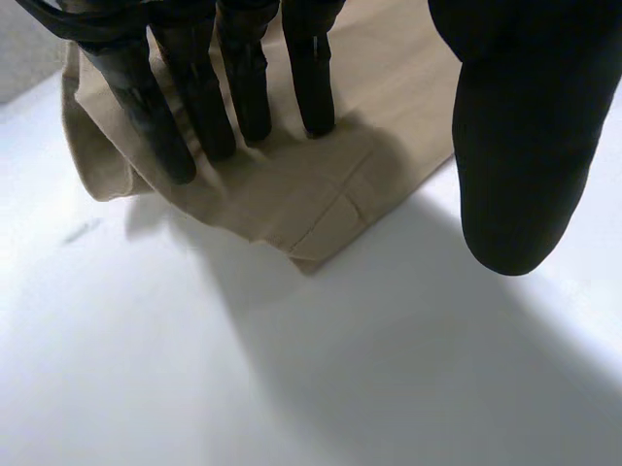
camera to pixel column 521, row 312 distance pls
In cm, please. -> 24.5
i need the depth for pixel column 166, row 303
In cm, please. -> 29.9
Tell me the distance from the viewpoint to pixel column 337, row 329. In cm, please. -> 26.2
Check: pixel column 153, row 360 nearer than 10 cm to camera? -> no
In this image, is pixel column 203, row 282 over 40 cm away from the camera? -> no
